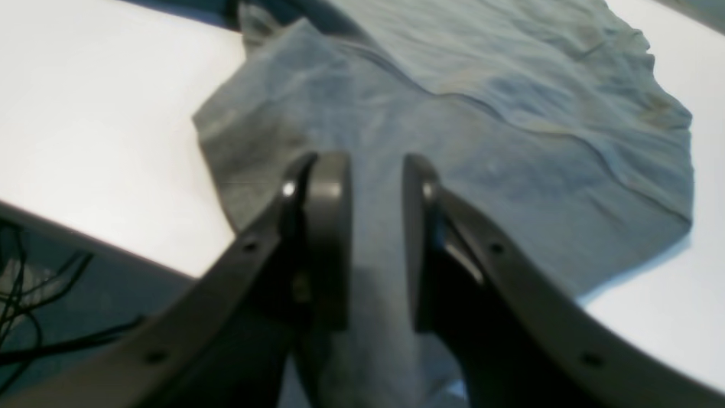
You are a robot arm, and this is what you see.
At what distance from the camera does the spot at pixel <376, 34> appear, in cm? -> 23.3cm.
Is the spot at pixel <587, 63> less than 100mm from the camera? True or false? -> False.
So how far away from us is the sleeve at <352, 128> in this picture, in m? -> 0.168m.
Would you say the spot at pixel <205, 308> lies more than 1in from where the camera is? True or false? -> True.
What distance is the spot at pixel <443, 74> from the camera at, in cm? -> 22.6cm.
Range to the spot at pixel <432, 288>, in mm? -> 94mm.
